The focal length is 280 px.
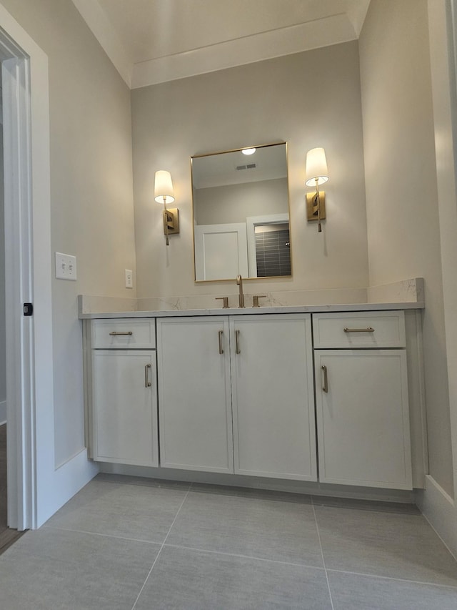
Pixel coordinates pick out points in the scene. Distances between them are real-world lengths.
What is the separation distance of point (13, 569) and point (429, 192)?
206 cm

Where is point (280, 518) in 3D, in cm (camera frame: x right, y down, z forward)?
(22, 91, 120)

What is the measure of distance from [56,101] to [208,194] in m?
0.96

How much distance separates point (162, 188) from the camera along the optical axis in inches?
76.3

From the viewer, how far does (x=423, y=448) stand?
1.18 meters

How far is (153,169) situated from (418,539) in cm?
251

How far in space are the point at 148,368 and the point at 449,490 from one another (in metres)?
1.34

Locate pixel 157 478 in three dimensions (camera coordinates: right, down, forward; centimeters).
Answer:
(-38, 94, 151)

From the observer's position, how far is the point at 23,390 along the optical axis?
117cm

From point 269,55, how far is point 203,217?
3.80 ft

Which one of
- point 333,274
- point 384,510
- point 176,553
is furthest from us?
point 333,274

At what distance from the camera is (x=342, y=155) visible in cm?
181

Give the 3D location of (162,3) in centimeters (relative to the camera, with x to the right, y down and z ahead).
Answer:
(-40, -181, 167)

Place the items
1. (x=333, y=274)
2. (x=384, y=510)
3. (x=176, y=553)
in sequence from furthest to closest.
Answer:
(x=333, y=274) → (x=384, y=510) → (x=176, y=553)

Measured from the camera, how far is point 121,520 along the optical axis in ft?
3.91

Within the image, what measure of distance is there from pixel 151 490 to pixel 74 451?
434 millimetres

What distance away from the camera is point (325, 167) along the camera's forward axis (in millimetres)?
1731

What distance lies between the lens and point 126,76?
2.03 meters

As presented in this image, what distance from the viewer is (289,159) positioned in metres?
1.88

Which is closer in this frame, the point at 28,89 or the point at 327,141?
the point at 28,89

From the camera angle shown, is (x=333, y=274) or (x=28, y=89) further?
(x=333, y=274)

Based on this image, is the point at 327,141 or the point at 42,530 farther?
the point at 327,141

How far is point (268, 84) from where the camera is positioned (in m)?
1.90
